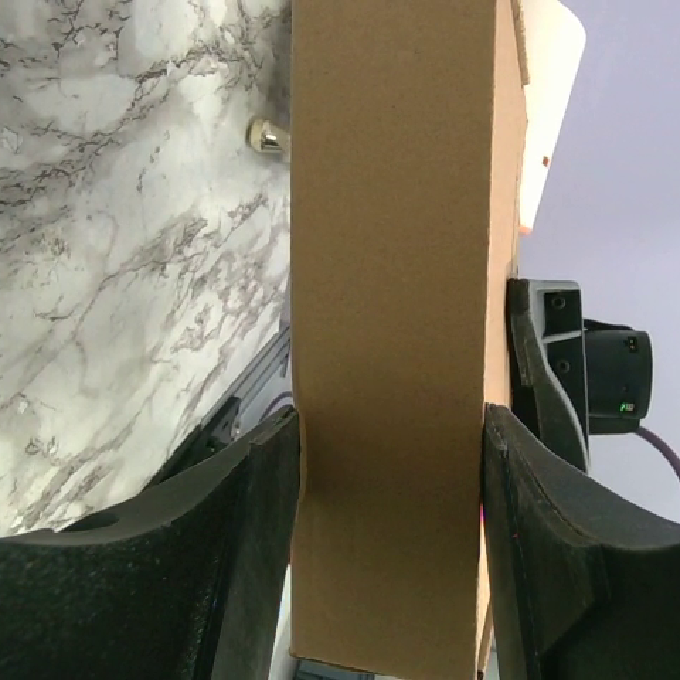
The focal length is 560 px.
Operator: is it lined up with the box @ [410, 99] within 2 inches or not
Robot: No.
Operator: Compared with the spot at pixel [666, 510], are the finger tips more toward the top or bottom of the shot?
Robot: Top.
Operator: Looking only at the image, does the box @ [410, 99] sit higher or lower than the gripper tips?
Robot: Higher.
